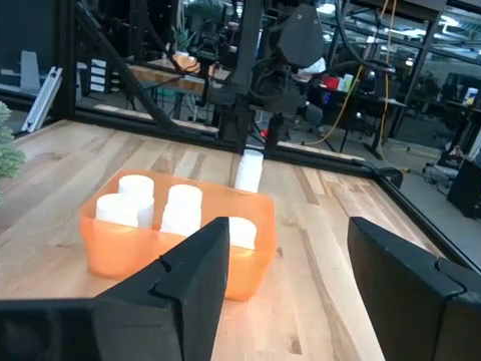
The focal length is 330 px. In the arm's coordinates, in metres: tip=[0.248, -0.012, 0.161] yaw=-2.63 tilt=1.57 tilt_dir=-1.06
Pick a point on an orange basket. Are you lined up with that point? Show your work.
Orange basket: pixel (123, 247)
Spot straight below the gripper: below the image
Gap right in the image ≈ -0.116 m
Gap up in the image ≈ 0.158 m
Image right, in the arm's axes = (cos(yaw), sin(yaw)) = (cos(-2.63), sin(-2.63)) = (-0.872, -0.490)
Image up, in the arm's axes = (-sin(yaw), cos(yaw)) = (0.490, -0.872)
Move = gap right · image right + gap up · image up = -0.116 · (-0.872, -0.490) + 0.158 · (0.490, -0.872) = (0.179, -0.081) m
New position = tip + move = (0.248, -0.012) + (0.179, -0.081) = (0.427, -0.093) m
Distance to move = √(0.179² + (-0.081)²) = 0.196 m
Lined up (within 0.02 m)? 0.196 ≥ 0.02, so no
